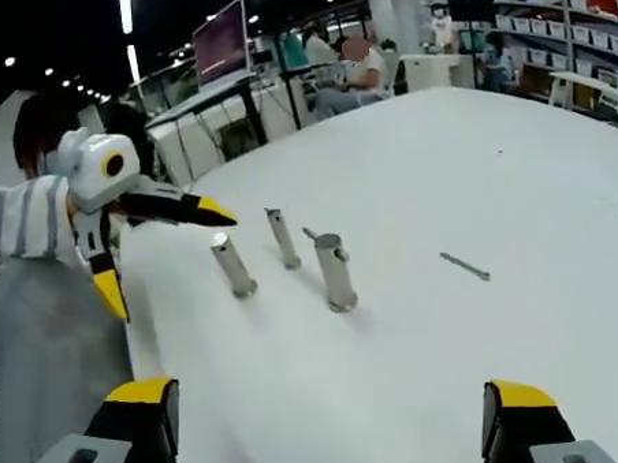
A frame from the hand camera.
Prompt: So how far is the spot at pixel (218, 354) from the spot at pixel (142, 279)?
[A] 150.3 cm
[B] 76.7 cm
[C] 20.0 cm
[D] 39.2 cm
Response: C

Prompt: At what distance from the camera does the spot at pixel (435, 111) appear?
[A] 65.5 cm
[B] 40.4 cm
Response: A

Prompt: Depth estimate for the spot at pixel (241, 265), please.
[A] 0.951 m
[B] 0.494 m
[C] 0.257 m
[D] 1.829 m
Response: C

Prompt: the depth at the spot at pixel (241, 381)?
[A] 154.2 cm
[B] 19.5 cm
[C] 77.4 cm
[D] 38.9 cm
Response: B

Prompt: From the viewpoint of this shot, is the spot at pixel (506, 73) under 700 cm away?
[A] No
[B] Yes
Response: B

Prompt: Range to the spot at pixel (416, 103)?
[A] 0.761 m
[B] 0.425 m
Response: A

